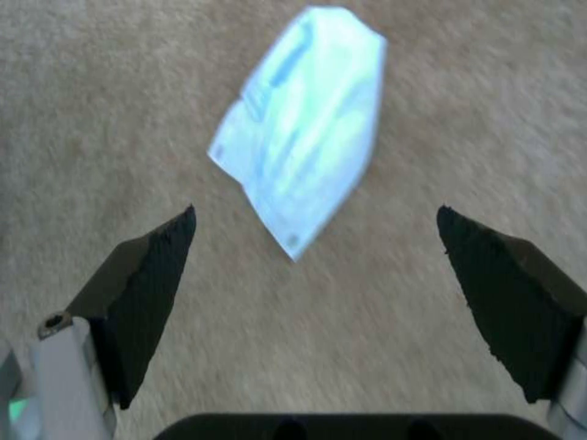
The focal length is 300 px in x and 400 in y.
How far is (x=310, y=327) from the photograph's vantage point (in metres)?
0.176

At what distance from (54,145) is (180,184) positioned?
0.323 ft

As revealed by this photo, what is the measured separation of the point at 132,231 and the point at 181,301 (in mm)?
49

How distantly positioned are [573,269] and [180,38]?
26.2 centimetres

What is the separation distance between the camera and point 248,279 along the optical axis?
0.183m

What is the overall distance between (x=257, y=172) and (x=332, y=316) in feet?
0.261

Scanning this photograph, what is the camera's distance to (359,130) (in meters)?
0.176

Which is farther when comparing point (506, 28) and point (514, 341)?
point (506, 28)

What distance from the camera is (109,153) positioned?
202 mm

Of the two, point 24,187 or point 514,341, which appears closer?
point 514,341

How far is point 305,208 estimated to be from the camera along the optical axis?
0.178 m

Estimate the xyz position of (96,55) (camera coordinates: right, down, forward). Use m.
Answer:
(-0.141, -0.087, 0.209)

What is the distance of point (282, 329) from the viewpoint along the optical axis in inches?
7.02

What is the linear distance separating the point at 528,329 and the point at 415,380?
0.329 feet

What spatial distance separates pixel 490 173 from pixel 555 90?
5.2 cm

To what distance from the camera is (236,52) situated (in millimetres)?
196

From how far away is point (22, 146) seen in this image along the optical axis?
211 millimetres

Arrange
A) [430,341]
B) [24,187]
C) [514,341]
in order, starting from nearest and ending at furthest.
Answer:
[514,341] < [430,341] < [24,187]

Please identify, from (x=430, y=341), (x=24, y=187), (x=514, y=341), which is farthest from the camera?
(x=24, y=187)

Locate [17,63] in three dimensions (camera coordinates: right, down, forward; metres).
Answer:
(-0.204, -0.086, 0.217)

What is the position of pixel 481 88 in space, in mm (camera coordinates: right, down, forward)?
(112, -58, 174)

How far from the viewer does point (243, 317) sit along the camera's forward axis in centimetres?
18.2
